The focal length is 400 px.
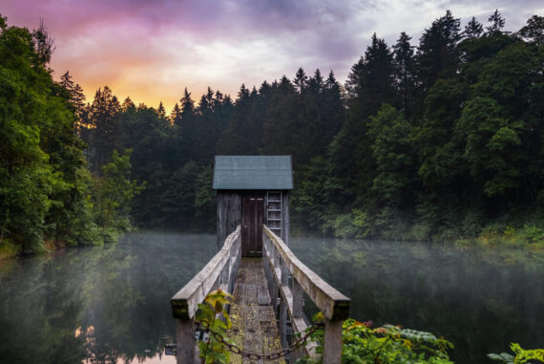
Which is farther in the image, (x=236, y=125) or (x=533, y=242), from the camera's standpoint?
(x=236, y=125)

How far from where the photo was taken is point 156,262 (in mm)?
20555

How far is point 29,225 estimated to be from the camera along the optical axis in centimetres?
1893

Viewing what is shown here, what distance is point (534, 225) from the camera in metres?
25.5

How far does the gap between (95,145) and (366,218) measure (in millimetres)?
41536

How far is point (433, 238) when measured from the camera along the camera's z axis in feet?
106

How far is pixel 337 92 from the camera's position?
172 feet

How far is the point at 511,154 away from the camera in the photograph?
28.0 metres

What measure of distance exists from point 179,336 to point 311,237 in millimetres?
41110

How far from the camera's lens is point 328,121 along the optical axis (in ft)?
162

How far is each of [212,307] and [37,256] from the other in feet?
71.6

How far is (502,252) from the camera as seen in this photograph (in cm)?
2303

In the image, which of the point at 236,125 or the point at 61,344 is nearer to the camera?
the point at 61,344

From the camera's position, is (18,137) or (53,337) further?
(18,137)

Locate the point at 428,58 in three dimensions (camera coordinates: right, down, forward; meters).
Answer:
(14.65, -11.49, 39.52)

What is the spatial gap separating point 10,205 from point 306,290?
61.8 ft

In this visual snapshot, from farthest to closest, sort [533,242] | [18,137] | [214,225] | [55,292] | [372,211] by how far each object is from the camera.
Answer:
[214,225] > [372,211] > [533,242] > [18,137] > [55,292]

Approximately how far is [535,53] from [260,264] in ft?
89.6

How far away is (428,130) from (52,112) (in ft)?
92.7

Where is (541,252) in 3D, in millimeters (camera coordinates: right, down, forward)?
(14832, 3964, 22390)

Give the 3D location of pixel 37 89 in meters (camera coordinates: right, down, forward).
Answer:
(-13.12, -5.13, 22.07)

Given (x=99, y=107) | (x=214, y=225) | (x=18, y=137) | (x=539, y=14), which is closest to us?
(x=18, y=137)

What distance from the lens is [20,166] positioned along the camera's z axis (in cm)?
1821
